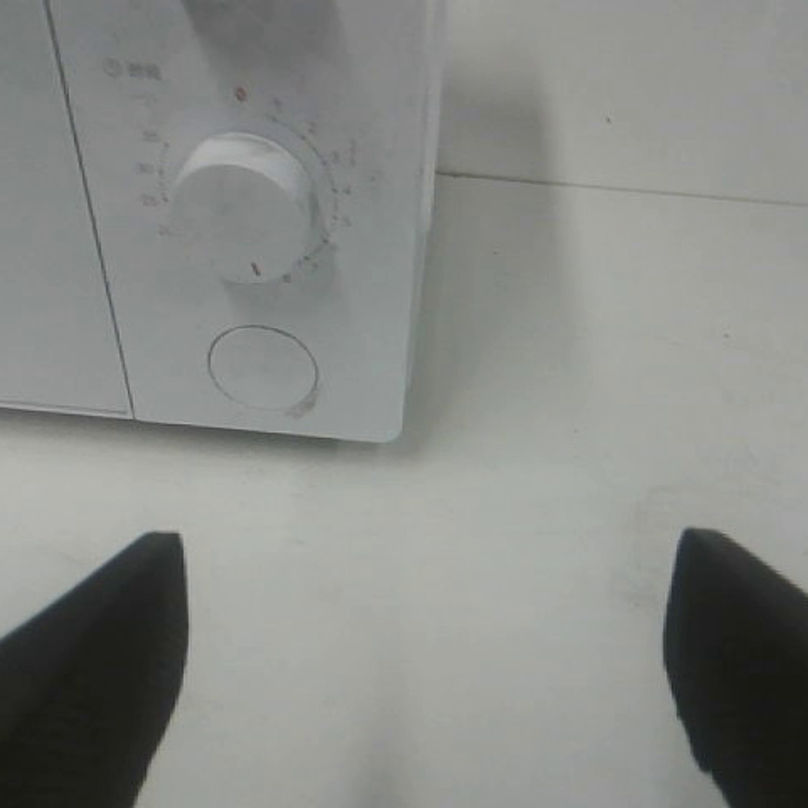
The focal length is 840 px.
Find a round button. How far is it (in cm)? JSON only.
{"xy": [263, 369], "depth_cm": 27.5}
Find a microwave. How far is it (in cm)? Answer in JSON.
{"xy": [159, 202], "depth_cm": 23.9}
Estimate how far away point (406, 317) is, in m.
0.26
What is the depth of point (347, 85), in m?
0.21
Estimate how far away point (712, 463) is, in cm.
32.3
